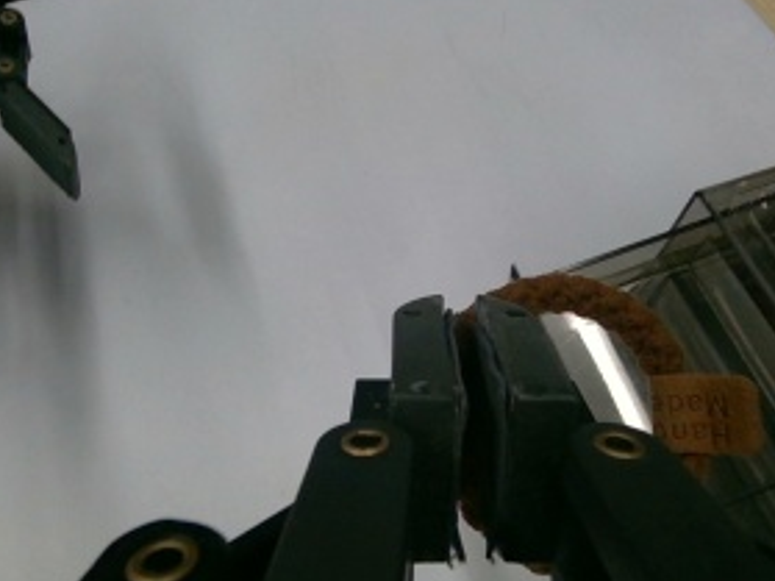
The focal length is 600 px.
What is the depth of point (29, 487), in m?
0.254
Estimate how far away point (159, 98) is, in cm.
34.9
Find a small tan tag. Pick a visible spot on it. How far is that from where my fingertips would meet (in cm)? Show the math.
Where the fingertips would meet: pixel (443, 346), depth ≈ 11.2 cm
Small tan tag: pixel (706, 404), depth ≈ 8.4 cm
Forward = object depth - fingertip depth = 8.4 - 11.2 = -2.8 cm
Right of the fingertips ≈ 3.5 cm
Down from the fingertips ≈ 0.6 cm
Straight-line distance = √(forward² + right² + down²) = √((-2.8)² + 3.5² + 0.6²) = 4.5 cm
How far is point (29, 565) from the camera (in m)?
0.241
